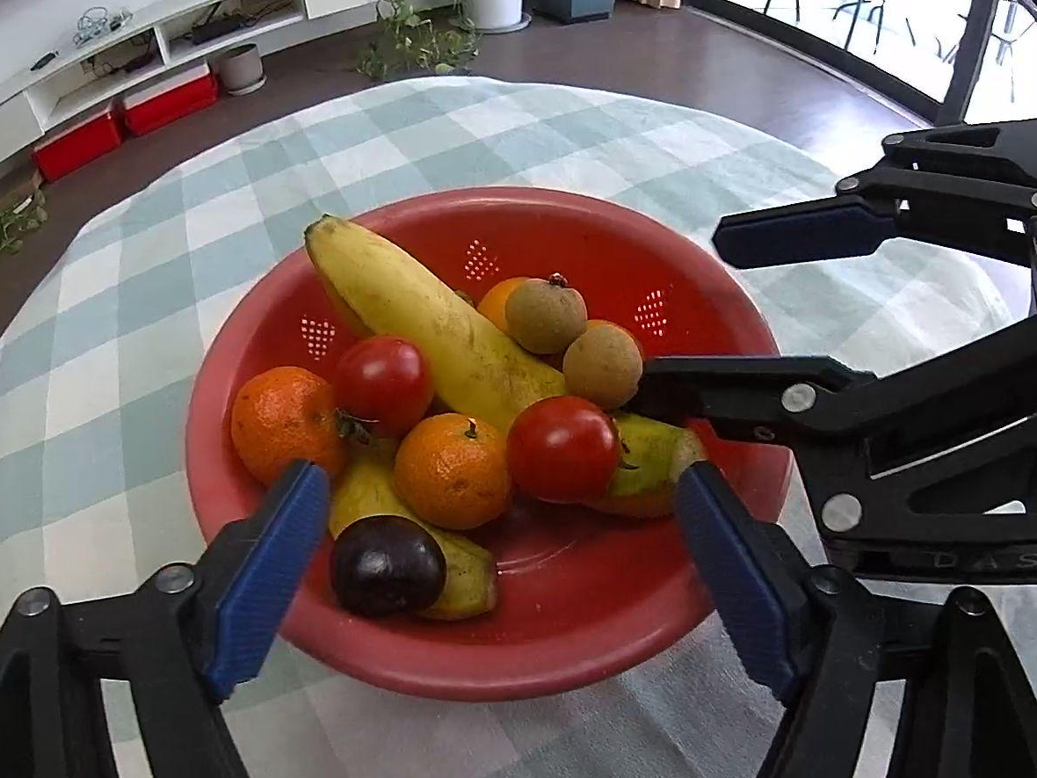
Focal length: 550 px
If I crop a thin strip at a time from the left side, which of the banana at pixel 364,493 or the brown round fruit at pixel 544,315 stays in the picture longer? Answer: the brown round fruit
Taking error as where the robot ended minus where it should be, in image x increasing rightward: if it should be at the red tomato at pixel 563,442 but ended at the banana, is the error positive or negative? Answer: negative
